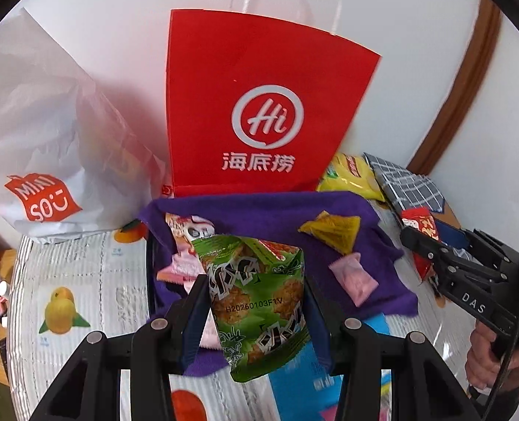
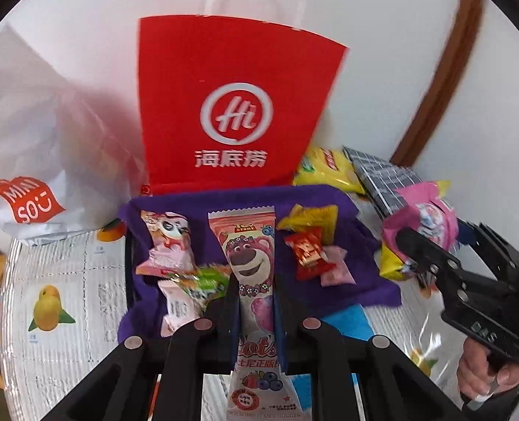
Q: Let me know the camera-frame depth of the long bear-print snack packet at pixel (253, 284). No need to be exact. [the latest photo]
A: 98 mm
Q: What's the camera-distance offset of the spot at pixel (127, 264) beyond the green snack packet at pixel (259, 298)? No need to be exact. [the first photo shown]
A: 154 mm
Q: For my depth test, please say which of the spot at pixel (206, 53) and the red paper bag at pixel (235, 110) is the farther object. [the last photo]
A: the red paper bag at pixel (235, 110)
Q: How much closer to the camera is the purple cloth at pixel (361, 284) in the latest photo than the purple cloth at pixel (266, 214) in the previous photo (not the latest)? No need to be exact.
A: 59 mm
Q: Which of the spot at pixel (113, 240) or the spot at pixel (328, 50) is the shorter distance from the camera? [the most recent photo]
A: the spot at pixel (328, 50)
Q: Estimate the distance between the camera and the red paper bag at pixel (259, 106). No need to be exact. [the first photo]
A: 230 mm
